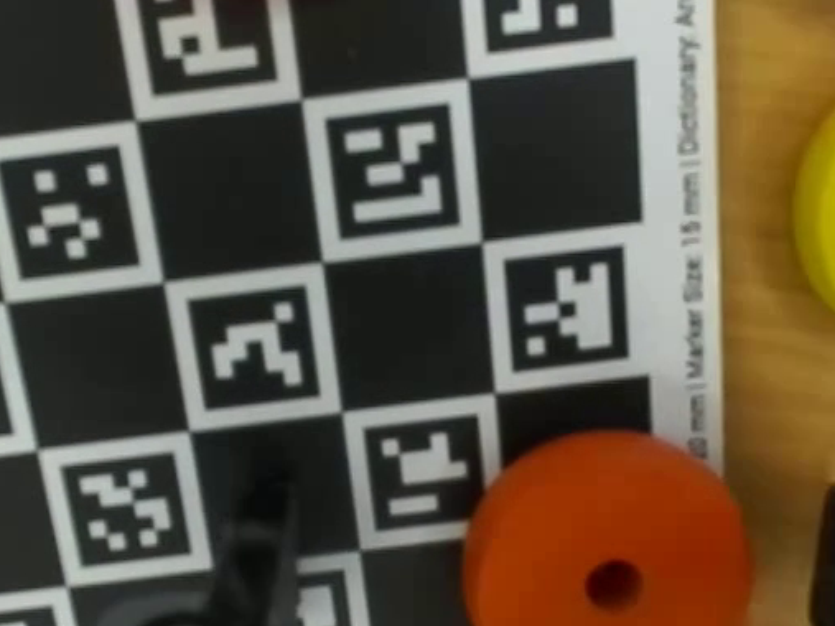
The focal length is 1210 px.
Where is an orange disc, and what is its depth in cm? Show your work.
Pixel: (608, 562)
Endpoints: (463, 569), (750, 569)
Size in the image = 750 - 463 = 287 px
Physical size: about 3.6 cm
Distance = focal length * physical size / size in the image = 1210 * 3.6 / 287 = 15.2 cm
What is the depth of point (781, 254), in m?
0.157
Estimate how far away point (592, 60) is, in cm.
14.3
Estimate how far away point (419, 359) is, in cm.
15.4
